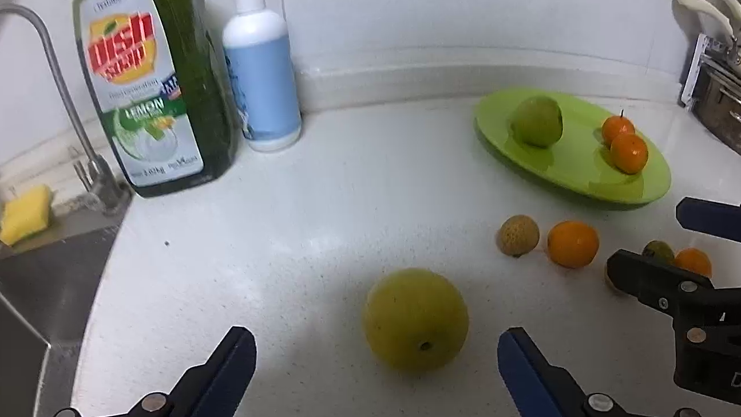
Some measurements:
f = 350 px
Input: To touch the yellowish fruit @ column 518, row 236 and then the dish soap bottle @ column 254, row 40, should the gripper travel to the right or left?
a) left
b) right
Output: a
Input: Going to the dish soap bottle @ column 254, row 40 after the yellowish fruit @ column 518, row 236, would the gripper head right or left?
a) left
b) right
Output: a
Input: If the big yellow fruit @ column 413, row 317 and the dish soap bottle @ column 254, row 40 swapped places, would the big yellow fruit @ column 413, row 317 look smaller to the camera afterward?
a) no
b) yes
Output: b
